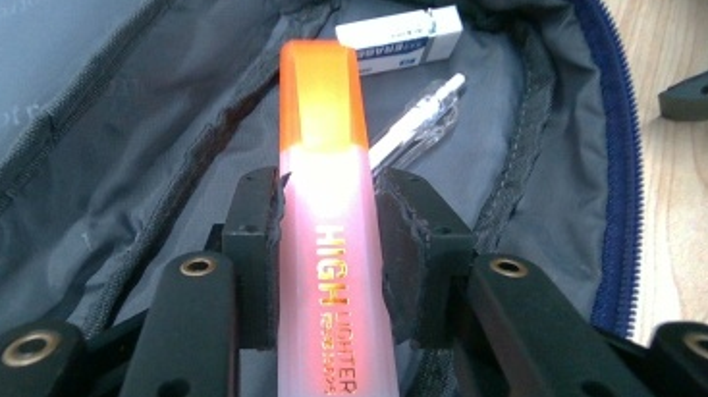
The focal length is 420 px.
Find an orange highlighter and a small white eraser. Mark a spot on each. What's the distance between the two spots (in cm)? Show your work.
Orange highlighter: pixel (338, 394), depth ≈ 8.3 cm
Small white eraser: pixel (409, 39), depth ≈ 13.9 cm
Offset across the image ≈ 9.8 cm
Depth offset = 13.9 - 8.3 = 5.6 cm
Total distance = √(offset across the image² + depth offset²) = √(9.8² + 5.6²) = 11.3 cm
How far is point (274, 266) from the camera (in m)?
0.084
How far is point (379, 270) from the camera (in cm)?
9.6
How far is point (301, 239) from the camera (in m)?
0.096
